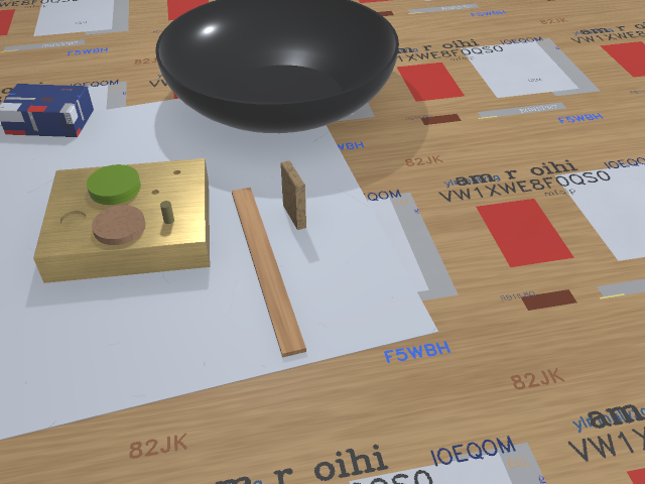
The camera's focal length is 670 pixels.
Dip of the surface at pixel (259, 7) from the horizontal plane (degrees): 73
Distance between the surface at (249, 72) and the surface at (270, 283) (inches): 13.5
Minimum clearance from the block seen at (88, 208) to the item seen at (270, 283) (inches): 0.8
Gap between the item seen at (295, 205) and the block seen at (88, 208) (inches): 2.7
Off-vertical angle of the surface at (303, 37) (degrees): 48
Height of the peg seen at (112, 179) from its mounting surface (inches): 0.4
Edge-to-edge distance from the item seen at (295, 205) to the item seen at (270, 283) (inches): 0.9
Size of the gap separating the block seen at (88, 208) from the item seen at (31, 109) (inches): 3.8
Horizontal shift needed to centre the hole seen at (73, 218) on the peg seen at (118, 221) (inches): 1.7
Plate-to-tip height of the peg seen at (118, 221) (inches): 0.3
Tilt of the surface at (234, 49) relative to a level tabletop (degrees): 38
